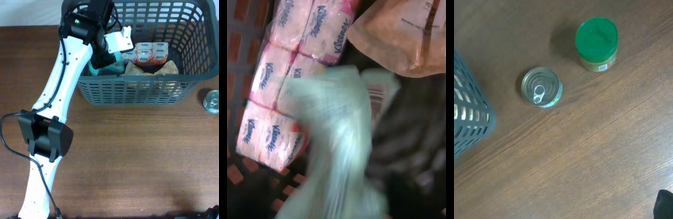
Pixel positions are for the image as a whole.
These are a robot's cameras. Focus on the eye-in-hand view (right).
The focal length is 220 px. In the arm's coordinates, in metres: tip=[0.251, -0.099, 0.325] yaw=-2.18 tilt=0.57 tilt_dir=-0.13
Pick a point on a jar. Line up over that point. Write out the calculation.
Jar: at (597, 43)
Going straight down, the gripper lands at: (593, 151)
Offset right in the picture ≈ 0.015 m
Offset up in the picture ≈ 0.175 m
Picture right, in the arm's axes = (cos(yaw), sin(yaw)) = (cos(-2.18), sin(-2.18)) = (-0.572, -0.820)
Picture up, in the arm's axes = (-sin(yaw), cos(yaw)) = (0.820, -0.572)
Move = offset right · picture right + offset up · picture up = 0.015 · (-0.572, -0.820) + 0.175 · (0.820, -0.572) = (0.135, -0.112) m
Target = tip + move = (0.251, -0.099) + (0.135, -0.112) = (0.386, -0.211) m
Distance to move = √(0.135² + (-0.112)²) = 0.175 m
Lined up to begin with (within 0.02 m)? 0.175 ≥ 0.02, so no
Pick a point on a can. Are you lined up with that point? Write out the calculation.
Can: at (541, 87)
Going straight down, the gripper lands at: (593, 151)
Offset right in the picture ≈ -0.092 m
Offset up in the picture ≈ 0.123 m
Picture right, in the arm's axes = (cos(yaw), sin(yaw)) = (cos(-2.18), sin(-2.18)) = (-0.572, -0.820)
Picture up, in the arm's axes = (-sin(yaw), cos(yaw)) = (0.820, -0.572)
Move = offset right · picture right + offset up · picture up = -0.092 · (-0.572, -0.820) + 0.123 · (0.820, -0.572) = (0.153, 0.005) m
Target = tip + move = (0.251, -0.099) + (0.153, 0.005) = (0.404, -0.094) m
Distance to move = √(0.153² + 0.005²) = 0.153 m
Lined up (within 0.02 m)? 0.153 ≥ 0.02, so no
